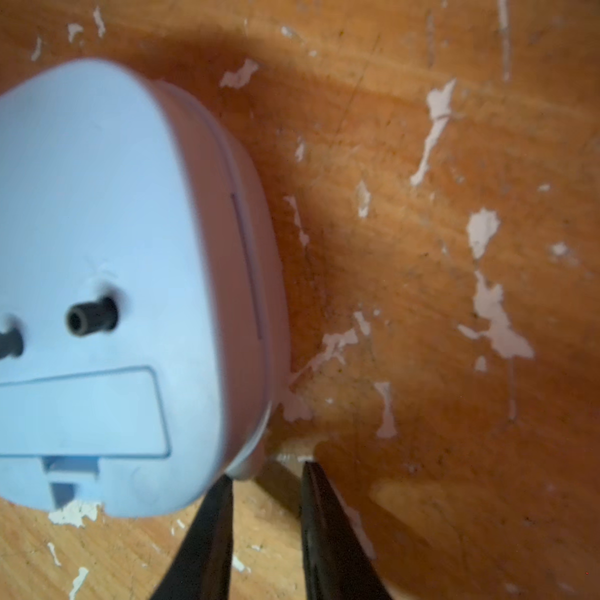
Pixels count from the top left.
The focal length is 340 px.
sideways offset of the shut battery cover @ 73,410 from fingertips ... left 5 cm
